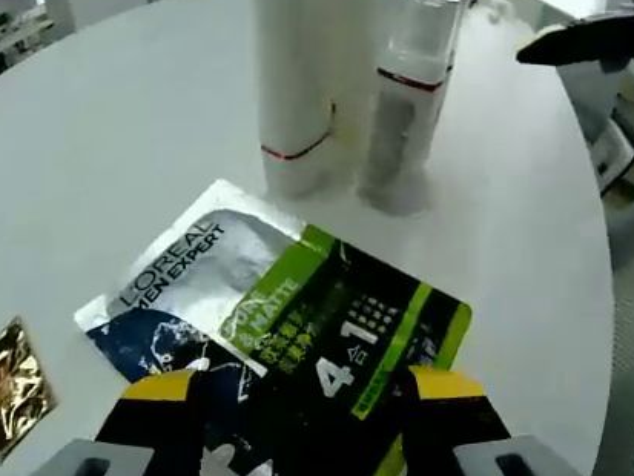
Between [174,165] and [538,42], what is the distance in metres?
0.27

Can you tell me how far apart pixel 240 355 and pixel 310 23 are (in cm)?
14.0

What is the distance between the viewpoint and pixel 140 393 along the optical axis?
8.1cm

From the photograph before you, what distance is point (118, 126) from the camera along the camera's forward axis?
0.24 metres

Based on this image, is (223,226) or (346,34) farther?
(223,226)

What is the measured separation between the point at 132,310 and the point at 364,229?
0.420 ft

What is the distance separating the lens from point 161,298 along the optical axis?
0.14 metres

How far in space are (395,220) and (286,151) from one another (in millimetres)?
74

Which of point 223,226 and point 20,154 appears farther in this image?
point 20,154

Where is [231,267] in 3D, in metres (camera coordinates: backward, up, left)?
(-0.153, -0.015, 0.041)

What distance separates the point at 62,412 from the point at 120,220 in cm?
11.8

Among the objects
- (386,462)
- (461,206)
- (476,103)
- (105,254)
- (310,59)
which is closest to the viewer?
(386,462)

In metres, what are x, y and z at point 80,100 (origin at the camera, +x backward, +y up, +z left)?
(-0.281, 0.163, 0.275)

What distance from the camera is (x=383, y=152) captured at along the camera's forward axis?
0.15m

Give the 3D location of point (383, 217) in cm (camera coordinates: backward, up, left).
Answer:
(-18.5, 1.2, -3.8)

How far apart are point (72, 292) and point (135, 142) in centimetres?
13.8

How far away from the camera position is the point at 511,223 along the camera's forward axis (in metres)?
0.19

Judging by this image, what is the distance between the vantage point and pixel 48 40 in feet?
5.37

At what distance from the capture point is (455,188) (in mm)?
208

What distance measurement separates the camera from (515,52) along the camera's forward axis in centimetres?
52.8

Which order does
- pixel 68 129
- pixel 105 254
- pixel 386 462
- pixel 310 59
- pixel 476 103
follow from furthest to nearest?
pixel 476 103 → pixel 68 129 → pixel 105 254 → pixel 310 59 → pixel 386 462

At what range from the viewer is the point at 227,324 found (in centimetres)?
13.4
